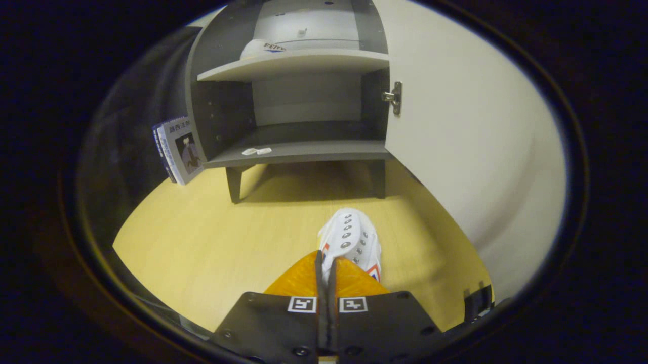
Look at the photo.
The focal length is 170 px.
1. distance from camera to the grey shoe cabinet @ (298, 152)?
approx. 0.273 m
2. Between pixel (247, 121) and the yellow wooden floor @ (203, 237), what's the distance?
approx. 0.398 m
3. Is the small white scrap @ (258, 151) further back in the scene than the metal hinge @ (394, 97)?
yep
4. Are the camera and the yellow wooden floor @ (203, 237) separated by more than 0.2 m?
yep
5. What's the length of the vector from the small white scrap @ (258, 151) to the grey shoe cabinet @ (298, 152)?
approx. 0.078 m
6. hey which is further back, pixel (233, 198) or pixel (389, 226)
pixel (233, 198)
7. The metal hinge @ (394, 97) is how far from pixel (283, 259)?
approx. 0.347 m
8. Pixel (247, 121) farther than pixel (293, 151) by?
approx. 0.153 m
